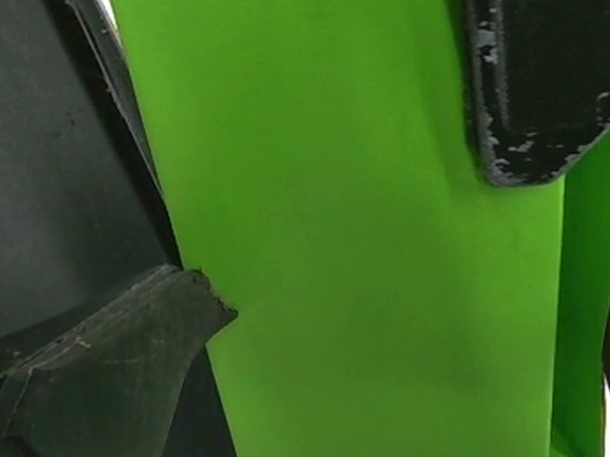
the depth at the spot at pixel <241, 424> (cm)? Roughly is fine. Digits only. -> 18
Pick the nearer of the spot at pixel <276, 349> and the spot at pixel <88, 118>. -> spot at pixel <276, 349>
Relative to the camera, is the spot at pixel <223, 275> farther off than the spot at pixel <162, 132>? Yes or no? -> yes
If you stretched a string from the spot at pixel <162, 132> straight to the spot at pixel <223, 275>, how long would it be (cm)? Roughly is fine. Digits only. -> 4
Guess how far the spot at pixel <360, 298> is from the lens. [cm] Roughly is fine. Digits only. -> 14
